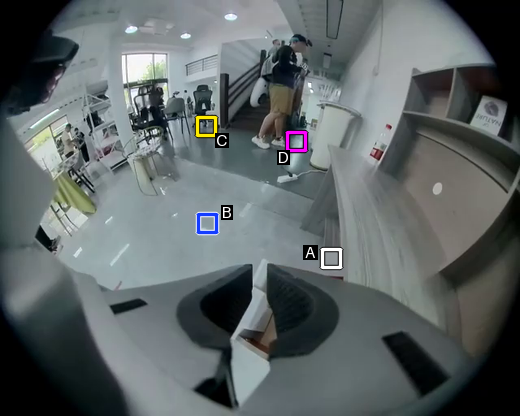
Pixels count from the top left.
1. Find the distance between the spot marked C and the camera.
9.1 feet
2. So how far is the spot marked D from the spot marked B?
7.2 feet
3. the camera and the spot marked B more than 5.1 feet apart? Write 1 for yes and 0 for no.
0
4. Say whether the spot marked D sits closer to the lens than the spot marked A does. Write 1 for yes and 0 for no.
0
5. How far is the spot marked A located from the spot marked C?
12.3 feet
